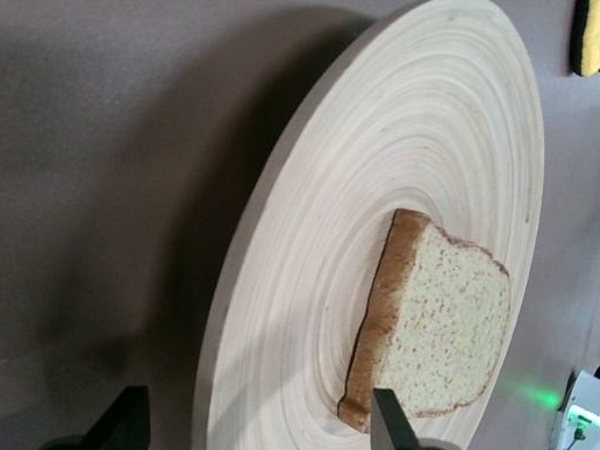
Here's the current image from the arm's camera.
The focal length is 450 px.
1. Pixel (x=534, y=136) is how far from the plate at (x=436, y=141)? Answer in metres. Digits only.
0.095
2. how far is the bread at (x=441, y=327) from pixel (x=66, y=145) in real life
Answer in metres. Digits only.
0.222
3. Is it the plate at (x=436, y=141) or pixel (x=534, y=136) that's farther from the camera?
pixel (x=534, y=136)
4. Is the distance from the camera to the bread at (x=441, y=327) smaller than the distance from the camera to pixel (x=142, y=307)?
nope
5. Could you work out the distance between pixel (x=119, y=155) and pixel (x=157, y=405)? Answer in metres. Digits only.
0.093
